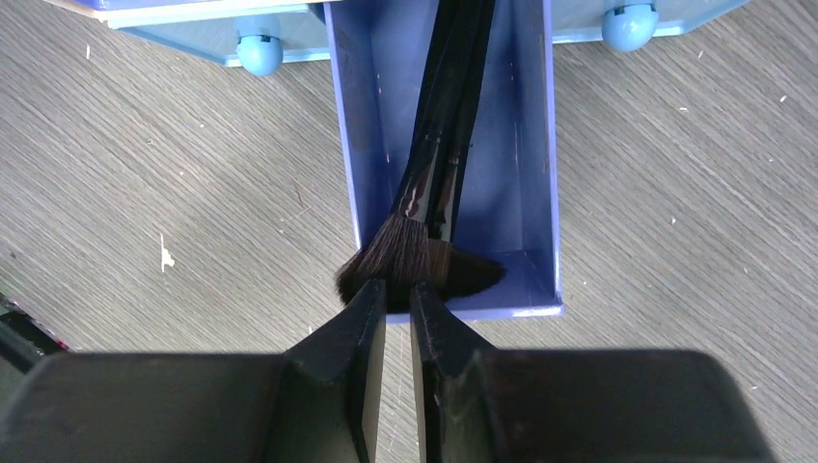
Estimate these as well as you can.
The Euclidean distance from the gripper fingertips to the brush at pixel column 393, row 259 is 1 centimeter.
